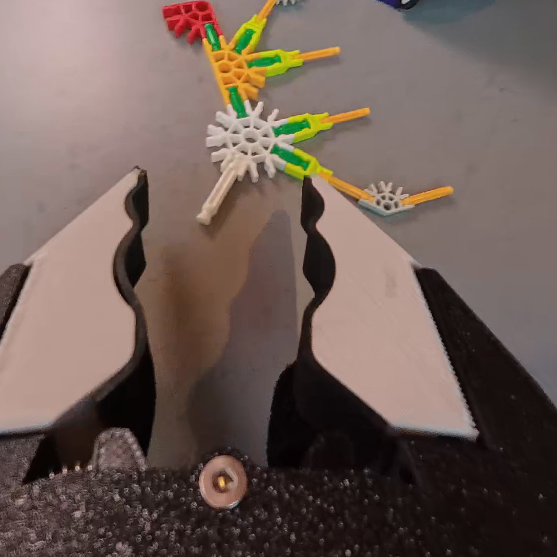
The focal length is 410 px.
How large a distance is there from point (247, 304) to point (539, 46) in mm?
208

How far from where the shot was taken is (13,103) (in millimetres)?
160

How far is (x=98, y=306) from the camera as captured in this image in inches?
3.16

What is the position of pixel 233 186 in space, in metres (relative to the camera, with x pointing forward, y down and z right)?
(0.172, -0.041, -0.020)

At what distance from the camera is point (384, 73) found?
0.199 m

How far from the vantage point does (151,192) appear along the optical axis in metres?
0.164

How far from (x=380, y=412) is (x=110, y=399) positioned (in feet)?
0.140

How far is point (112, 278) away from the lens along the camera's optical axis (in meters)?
0.086

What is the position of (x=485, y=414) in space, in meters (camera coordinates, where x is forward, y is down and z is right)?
(0.072, 0.020, 0.031)

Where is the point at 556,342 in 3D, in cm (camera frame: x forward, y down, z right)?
(18.2, 2.2, 10.7)

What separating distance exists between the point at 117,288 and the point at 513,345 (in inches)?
6.19

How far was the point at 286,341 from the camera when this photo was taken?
0.533 feet

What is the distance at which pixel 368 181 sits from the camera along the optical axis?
18.4cm

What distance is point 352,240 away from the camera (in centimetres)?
10.4

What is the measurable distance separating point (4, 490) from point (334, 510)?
4.3cm

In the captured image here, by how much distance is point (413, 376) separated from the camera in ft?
0.249
